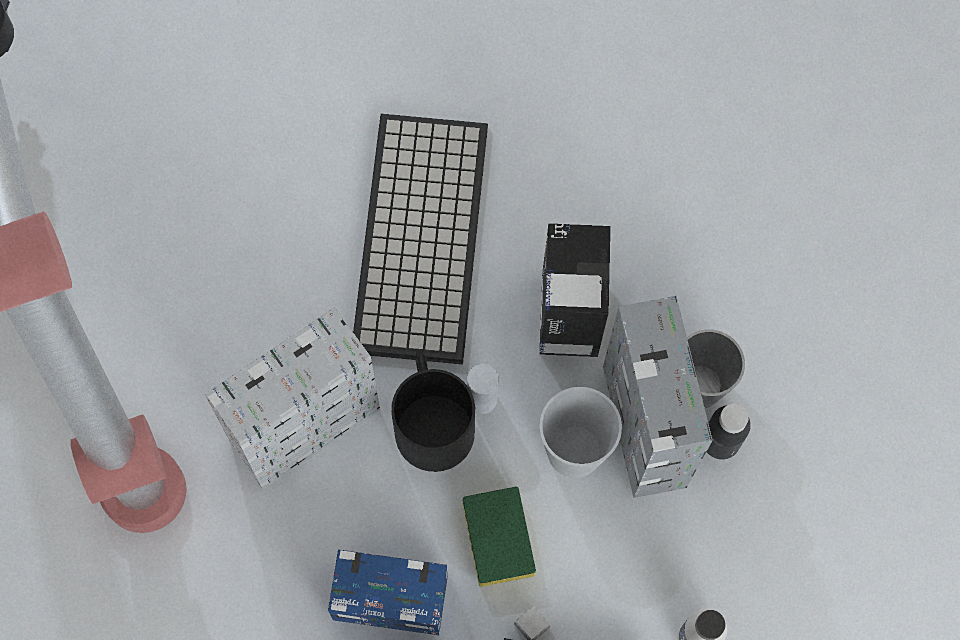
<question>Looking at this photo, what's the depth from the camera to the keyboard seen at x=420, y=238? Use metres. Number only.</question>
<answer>2.08</answer>
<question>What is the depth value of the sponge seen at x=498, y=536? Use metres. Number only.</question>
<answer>1.95</answer>
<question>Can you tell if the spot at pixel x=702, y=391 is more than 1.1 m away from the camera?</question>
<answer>Yes</answer>
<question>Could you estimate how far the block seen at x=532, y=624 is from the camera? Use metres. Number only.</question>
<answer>1.93</answer>
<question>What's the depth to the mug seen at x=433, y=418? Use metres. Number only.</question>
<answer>2.02</answer>
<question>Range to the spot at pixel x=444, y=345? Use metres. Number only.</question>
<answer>2.03</answer>
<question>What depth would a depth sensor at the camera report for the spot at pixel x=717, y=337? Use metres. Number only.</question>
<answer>1.97</answer>
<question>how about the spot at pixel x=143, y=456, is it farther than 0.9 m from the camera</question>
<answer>Yes</answer>
